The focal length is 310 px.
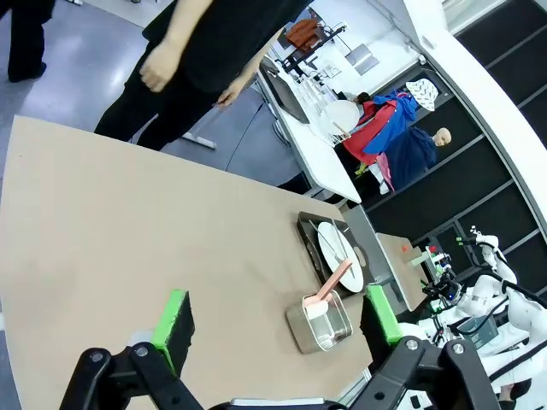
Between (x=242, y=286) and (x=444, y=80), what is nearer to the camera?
(x=242, y=286)

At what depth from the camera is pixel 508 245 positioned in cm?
337.7

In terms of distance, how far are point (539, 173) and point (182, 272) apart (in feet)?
14.878

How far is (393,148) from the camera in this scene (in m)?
2.866

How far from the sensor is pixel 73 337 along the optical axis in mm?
292

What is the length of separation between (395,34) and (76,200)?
222.74 inches

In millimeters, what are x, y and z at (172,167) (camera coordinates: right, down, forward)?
(-204, -85, 605)

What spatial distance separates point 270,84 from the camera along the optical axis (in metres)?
1.572

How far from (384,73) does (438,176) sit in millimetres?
1996

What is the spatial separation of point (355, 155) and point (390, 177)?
1010 millimetres

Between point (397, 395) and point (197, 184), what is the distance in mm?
607

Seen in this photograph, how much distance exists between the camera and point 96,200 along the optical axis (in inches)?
16.65

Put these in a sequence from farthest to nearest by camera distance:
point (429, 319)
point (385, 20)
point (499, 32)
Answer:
1. point (385, 20)
2. point (499, 32)
3. point (429, 319)

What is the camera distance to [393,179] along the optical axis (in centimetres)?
300.9

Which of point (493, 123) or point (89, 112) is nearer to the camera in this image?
point (89, 112)

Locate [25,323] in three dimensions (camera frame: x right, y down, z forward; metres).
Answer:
(-0.279, 0.128, 0.253)

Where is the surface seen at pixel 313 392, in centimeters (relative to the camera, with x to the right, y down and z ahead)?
(8.2, 37.2, 55.4)

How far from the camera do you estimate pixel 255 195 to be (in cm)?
80.9

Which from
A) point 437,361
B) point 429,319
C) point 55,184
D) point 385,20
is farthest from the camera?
point 385,20

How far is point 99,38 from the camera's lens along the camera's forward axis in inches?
80.70

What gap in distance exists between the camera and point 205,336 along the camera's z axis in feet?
1.479

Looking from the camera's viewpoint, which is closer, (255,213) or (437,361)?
(437,361)

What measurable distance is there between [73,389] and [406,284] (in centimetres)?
221.0
